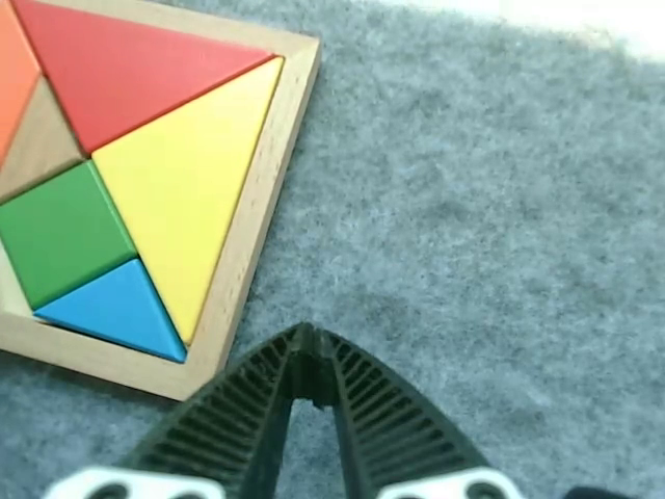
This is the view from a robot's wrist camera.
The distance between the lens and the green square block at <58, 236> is 14 cm.
